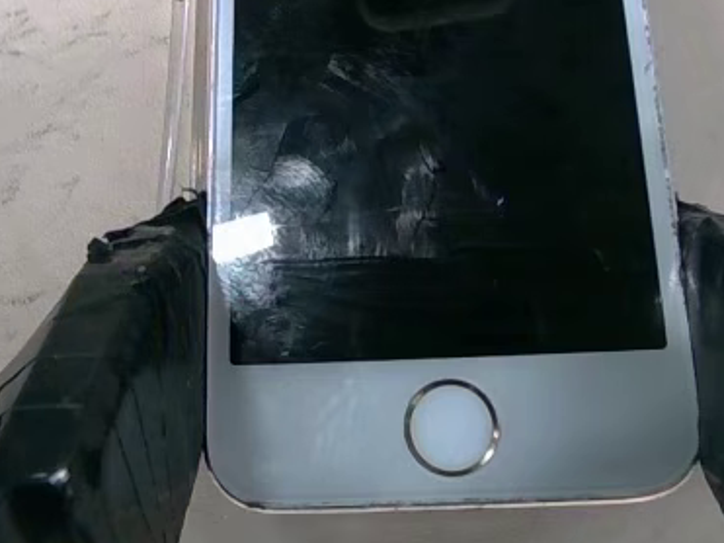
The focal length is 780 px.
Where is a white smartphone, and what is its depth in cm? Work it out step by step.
Location: (449, 311)
Edges: (211, 110), (656, 97)
Size in the image = √((656 − 211)² + (110 − 97)²) = 445 px
Physical size ≈ 5.5 cm
Depth = focal length × physical size / size in the image = 780 × 5.5 / 445 = 9.6 cm
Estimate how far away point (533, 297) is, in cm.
8.8
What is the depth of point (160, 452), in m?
0.073
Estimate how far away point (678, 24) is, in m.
0.112
